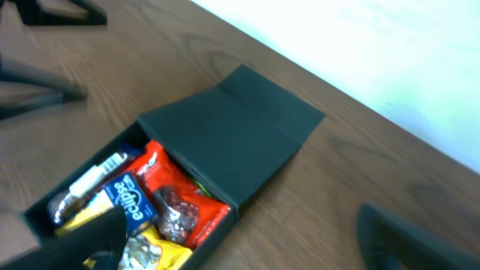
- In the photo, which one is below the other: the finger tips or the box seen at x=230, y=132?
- The finger tips appear below the box seen at x=230, y=132 in the photo.
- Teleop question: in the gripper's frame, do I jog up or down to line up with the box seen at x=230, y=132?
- You'd move down.
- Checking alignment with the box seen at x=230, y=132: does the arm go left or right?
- That's left.
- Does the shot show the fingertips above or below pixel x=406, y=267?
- The fingertips appear above pixel x=406, y=267 in the shot.
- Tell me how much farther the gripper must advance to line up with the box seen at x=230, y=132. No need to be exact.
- It's 29 cm.
